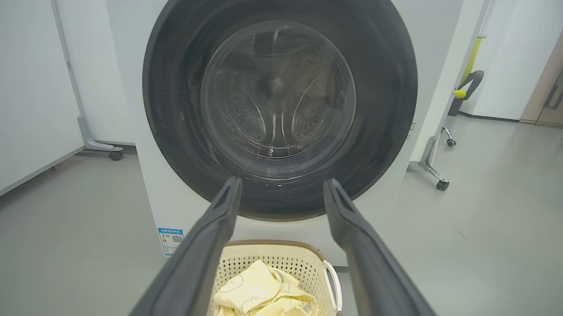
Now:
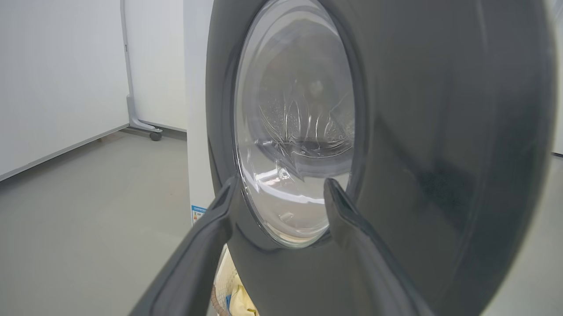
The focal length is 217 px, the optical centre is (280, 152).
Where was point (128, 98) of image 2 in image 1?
[79, 119]
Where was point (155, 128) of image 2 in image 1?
[113, 147]
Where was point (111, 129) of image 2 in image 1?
[64, 154]
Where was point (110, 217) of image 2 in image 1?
[71, 252]
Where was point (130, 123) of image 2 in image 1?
[85, 145]
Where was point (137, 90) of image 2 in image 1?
[88, 108]
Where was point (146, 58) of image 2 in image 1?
[93, 73]
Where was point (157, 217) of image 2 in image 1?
[125, 245]
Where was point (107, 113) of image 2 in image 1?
[57, 138]
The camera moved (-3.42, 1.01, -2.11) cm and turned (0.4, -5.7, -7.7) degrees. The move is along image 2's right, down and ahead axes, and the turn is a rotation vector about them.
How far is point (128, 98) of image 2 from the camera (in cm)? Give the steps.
Same point in image 1: (79, 119)
Lens distortion: too large to triangulate
Estimated depth: about 112.2 cm
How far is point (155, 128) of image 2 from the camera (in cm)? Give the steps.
Same point in image 1: (113, 147)
Lens distortion: small
Corrected for the turn = (113, 147) rotated by (-0.4, 5.7, 7.7) degrees = (147, 129)
Parallax in x = 147 - 155 = -8 px, too small to triangulate
Estimated depth: about 121.2 cm
